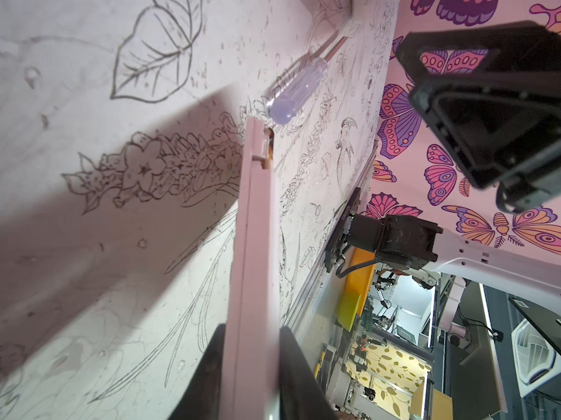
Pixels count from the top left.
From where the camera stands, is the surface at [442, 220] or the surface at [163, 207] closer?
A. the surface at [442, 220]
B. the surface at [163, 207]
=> B
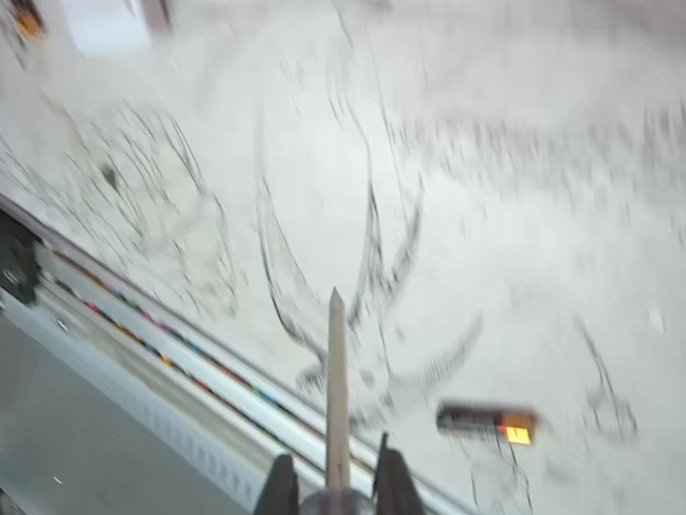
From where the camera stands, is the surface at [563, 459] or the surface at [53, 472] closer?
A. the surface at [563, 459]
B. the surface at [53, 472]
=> A
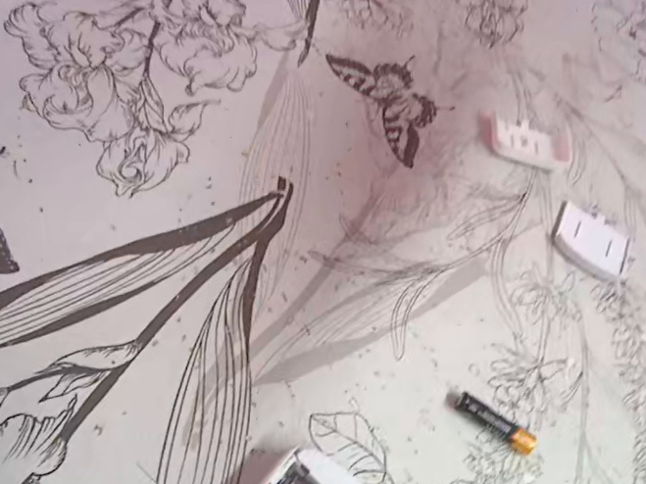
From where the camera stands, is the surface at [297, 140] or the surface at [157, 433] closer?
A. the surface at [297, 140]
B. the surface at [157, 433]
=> B
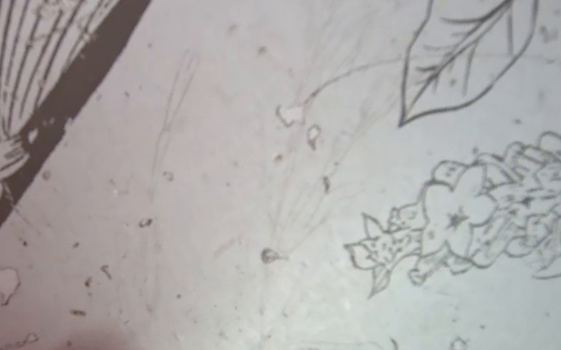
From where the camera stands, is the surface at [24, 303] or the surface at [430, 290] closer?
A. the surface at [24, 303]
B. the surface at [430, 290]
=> A
